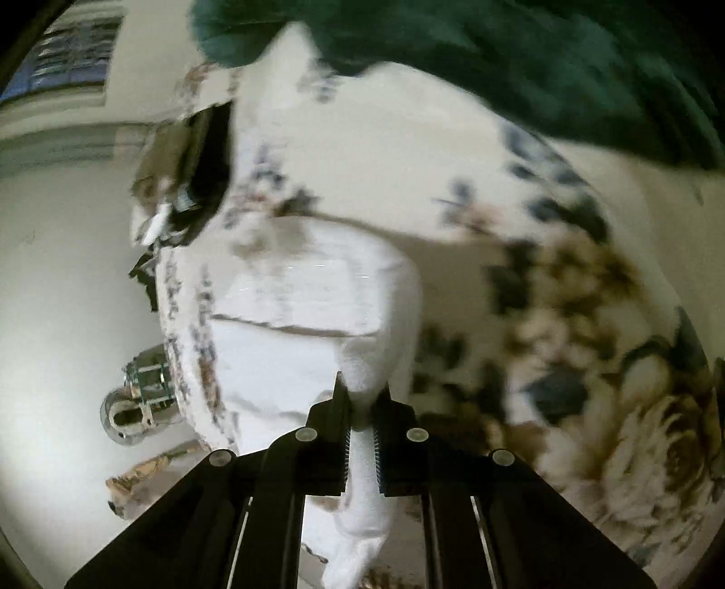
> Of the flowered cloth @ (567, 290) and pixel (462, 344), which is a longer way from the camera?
pixel (462, 344)
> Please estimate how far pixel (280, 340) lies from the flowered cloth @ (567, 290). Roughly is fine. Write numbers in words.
twenty-nine centimetres
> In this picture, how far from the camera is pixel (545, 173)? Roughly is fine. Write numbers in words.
fourteen centimetres
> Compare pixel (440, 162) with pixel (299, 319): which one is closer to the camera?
pixel (440, 162)
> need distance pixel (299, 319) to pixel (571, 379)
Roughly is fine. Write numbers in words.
twenty-six centimetres
